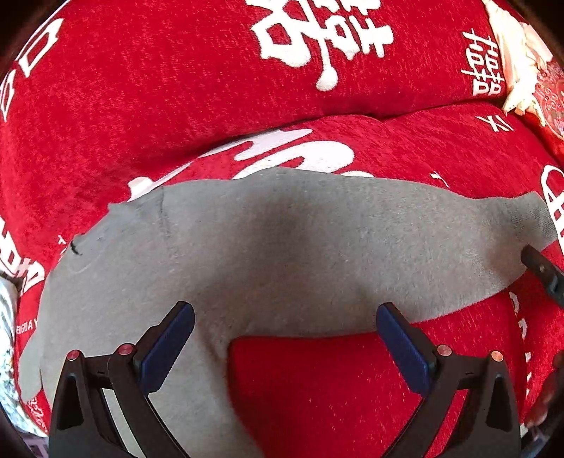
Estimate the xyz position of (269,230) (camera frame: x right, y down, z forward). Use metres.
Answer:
(-0.012, -0.008, 0.180)

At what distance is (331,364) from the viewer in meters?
0.130

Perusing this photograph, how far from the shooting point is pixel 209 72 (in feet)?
0.539

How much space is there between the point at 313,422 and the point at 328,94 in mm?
324

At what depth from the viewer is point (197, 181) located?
9.14 inches

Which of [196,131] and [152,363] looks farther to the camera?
[196,131]

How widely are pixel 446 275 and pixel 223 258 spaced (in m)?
0.192

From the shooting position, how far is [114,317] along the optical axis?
0.579 ft

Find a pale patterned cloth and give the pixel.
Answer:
(7, 317)

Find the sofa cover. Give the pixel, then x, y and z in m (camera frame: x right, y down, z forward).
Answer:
(317, 388), at (0.023, 0.101, 0.123)

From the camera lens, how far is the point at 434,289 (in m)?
0.142

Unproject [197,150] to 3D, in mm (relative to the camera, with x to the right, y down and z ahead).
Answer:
(-116, -120, 257)

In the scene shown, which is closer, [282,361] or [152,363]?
[152,363]

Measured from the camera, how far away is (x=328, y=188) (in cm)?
19.0

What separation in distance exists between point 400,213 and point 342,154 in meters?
0.097

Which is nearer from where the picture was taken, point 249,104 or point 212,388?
point 212,388

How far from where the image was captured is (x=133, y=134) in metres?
0.185

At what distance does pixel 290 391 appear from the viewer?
12.2 centimetres

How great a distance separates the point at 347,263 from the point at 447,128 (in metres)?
0.294
